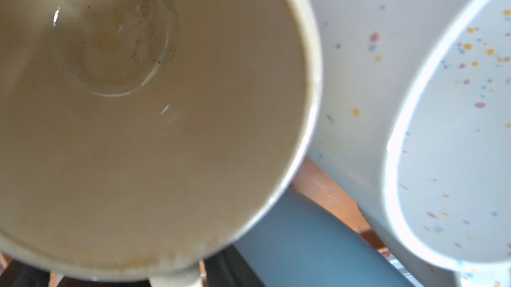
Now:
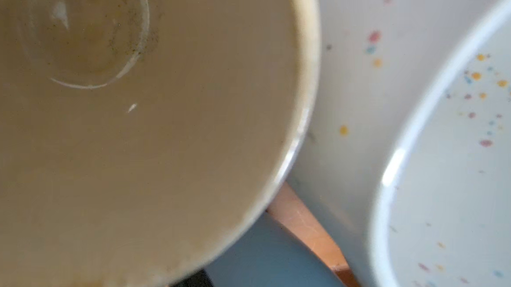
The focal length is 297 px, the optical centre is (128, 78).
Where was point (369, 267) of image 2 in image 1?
[385, 218]
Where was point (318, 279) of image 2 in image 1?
[343, 239]
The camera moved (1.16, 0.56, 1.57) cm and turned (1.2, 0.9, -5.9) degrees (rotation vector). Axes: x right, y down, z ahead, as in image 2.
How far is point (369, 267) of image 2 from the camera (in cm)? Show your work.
Same point in image 1: (385, 218)
Lens distortion: small, but non-square pixels can throw off triangulation
Depth by eye ~ 5.7 cm
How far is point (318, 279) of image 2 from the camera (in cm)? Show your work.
Same point in image 1: (343, 239)
Lens distortion: small, but non-square pixels can throw off triangulation
Depth by eye ~ 11.8 cm
